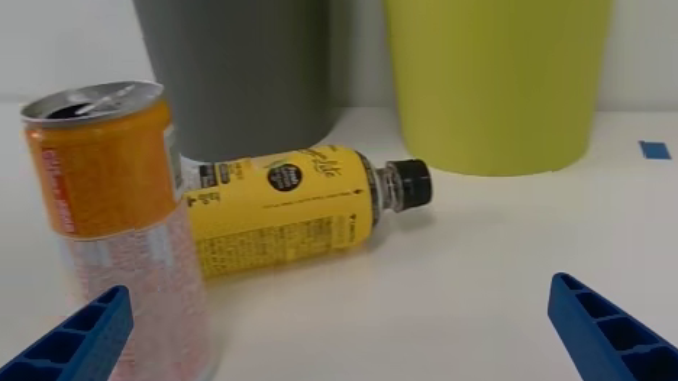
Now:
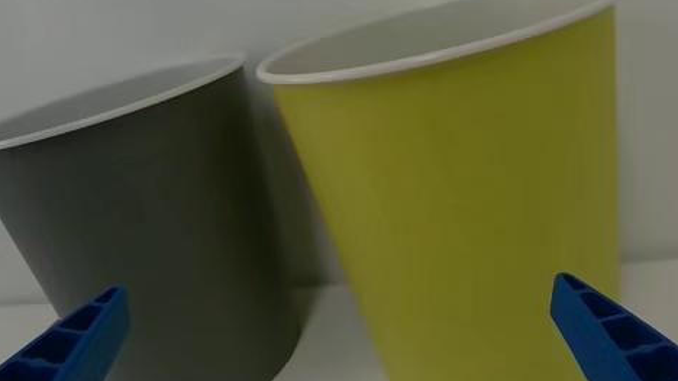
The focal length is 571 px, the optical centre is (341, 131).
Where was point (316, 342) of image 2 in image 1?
[345, 132]
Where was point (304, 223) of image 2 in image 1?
[344, 49]
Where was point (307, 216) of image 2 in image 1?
[348, 42]
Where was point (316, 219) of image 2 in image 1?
[355, 46]
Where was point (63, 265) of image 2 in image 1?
[175, 5]
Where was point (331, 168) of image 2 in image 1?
out of view
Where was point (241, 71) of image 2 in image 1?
out of view
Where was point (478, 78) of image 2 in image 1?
out of view
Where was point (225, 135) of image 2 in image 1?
out of view
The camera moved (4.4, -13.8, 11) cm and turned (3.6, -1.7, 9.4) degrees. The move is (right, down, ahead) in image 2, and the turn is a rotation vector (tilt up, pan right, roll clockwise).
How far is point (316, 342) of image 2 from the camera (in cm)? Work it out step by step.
In image 1: (345, 132)
Lens distortion: small
With the camera's turn undone = (345, 132) rotated by (-3.6, 1.7, -9.4) degrees = (365, 166)
Disparity in y = 166 − 342 = -176 px
Pixels from centre = 166 − 131 = 35 px
Depth = (focal length × move down − pixels from centre × move ahead) ÷ disparity = (571 × (-13.8) − 35 × 11) ÷ (-176) = (-7879.8 − 385) ÷ (-176) = -8264.8 ÷ (-176) = 47.0 cm
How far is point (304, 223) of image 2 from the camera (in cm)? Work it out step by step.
In image 1: (344, 49)
Lens distortion: small
With the camera's turn undone = (344, 49) rotated by (-3.6, 1.7, -9.4) degrees = (350, 84)
Disparity in y = 84 − 223 = -139 px
Pixels from centre = 84 − 131 = -47 px
Depth = (focal length × move down − pixels from centre × move ahead) ÷ disparity = (571 × (-13.8) − (-47) × 11) ÷ (-139) = (-7879.8 − (-517)) ÷ (-139) = -7362.8 ÷ (-139) = 53.0 cm
